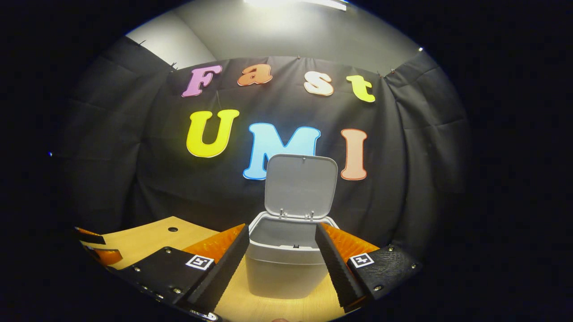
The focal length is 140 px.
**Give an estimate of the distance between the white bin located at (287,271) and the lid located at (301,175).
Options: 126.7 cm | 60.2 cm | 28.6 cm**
28.6 cm

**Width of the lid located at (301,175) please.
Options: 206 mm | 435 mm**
206 mm

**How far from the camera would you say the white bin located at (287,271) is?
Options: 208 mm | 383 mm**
208 mm

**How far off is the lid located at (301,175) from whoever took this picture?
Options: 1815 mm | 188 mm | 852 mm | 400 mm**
400 mm

